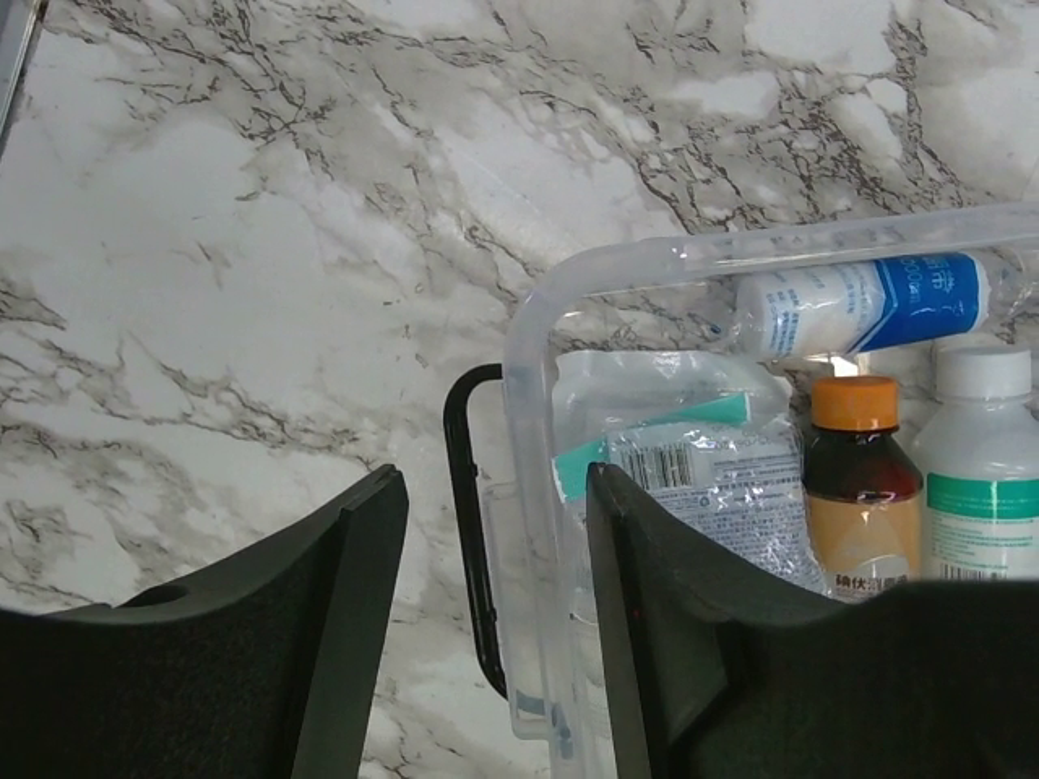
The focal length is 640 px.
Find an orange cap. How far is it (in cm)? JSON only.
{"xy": [854, 403], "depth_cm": 22.7}
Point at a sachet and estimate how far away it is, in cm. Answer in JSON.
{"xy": [715, 471], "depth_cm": 22.7}
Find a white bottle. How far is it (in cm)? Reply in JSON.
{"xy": [982, 471], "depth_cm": 22.4}
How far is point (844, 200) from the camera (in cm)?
24.8
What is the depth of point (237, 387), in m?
0.26
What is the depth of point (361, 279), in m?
0.25
